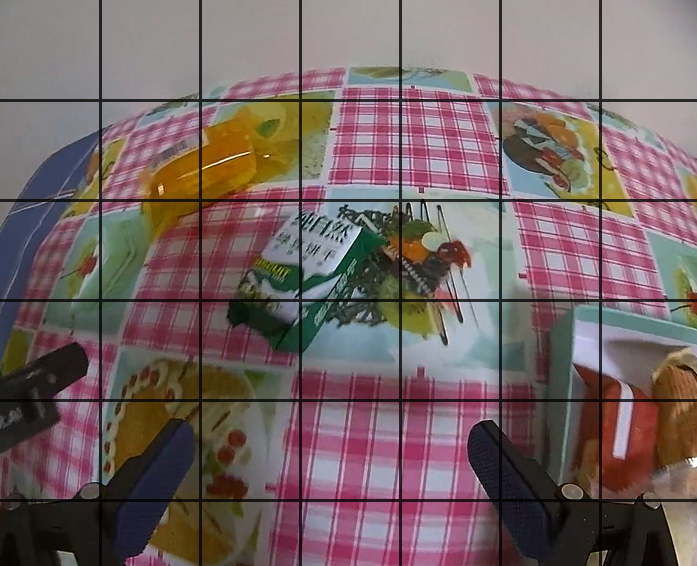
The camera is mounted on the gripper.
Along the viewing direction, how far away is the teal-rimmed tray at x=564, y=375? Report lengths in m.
0.119 metres
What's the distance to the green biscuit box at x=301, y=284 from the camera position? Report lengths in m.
0.152 metres
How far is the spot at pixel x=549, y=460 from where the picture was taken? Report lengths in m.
0.110 metres
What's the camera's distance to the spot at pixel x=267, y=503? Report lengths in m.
0.127 metres
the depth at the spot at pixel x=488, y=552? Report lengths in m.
0.104 metres
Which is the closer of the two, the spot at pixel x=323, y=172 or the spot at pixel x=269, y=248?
The spot at pixel x=269, y=248
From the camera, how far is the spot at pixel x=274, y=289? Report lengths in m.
0.153 metres
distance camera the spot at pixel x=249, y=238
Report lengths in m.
0.204 metres
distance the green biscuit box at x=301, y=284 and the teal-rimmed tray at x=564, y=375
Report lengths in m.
0.128 metres
